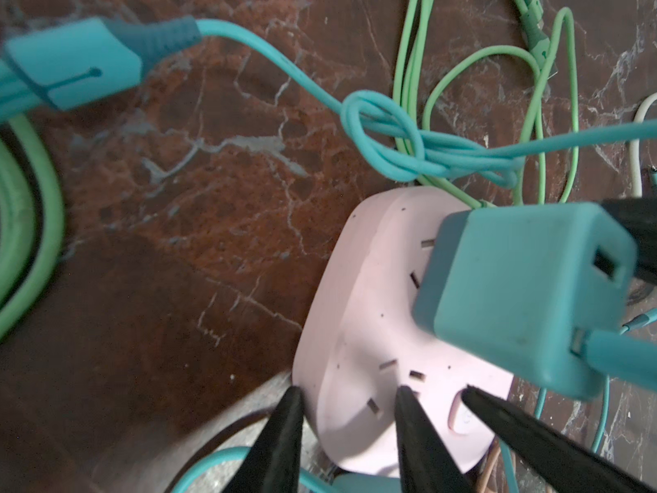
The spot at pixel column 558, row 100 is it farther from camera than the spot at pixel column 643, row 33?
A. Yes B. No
B
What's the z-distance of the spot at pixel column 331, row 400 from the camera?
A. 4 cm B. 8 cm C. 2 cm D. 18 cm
B
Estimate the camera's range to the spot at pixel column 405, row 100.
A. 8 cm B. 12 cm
B
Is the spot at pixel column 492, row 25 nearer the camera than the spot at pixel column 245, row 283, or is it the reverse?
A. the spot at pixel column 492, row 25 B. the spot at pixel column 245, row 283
B
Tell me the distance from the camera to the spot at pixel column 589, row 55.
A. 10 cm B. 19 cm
B
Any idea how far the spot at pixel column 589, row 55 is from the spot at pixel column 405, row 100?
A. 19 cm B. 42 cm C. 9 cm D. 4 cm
A
